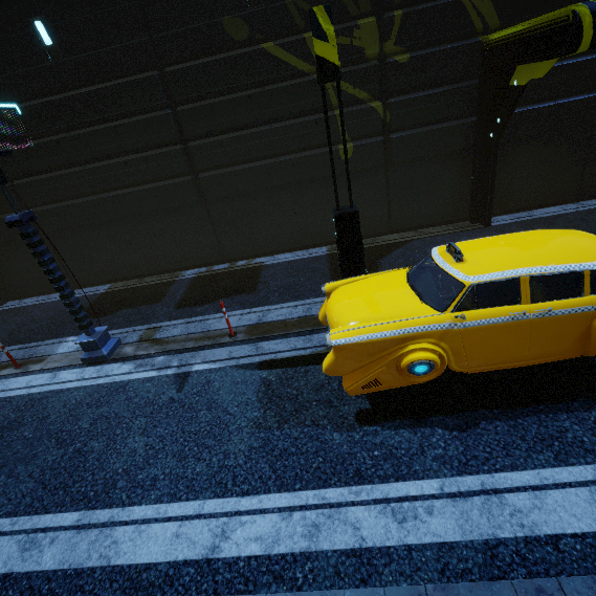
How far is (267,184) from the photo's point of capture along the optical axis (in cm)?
1072

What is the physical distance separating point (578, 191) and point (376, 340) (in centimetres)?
1111

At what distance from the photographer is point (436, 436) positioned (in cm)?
480

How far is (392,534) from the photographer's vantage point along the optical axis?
3.85 m

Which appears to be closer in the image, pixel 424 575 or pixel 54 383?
pixel 424 575

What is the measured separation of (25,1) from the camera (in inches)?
343

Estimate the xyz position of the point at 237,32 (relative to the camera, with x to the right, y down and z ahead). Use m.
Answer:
(-1.62, -7.04, 8.98)

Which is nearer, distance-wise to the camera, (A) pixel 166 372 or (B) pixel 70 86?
(A) pixel 166 372

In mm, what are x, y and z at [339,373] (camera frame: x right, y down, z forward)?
(609, 1098, 4864)

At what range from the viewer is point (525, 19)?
8666 mm

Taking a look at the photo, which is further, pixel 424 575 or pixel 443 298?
pixel 443 298

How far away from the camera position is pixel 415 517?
395cm

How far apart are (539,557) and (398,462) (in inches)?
64.7

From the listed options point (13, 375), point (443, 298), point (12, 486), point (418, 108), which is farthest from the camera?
point (418, 108)

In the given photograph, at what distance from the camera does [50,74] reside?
9.49 meters

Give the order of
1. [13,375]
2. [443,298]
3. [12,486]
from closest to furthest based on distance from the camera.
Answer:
[443,298], [12,486], [13,375]

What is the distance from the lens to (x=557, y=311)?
4251 millimetres

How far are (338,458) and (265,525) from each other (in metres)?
1.29

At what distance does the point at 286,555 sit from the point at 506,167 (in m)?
11.8

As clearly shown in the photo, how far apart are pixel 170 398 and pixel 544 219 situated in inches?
454

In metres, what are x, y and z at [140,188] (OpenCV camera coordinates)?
(-5.08, -3.55, 10.84)

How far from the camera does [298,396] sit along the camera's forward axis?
5953 mm

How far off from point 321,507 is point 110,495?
3177mm
